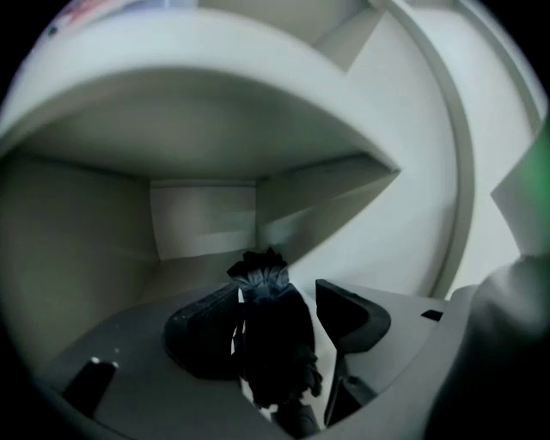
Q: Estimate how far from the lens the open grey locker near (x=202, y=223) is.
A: 31.9 centimetres.
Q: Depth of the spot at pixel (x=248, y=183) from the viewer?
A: 34.3 centimetres.
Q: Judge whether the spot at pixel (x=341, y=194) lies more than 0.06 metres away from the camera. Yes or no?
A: Yes.
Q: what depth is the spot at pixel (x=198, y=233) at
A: 32.0 centimetres.
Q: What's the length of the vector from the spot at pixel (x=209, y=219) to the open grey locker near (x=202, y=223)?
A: 2.2 centimetres.
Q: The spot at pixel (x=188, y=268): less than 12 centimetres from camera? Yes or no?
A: No.
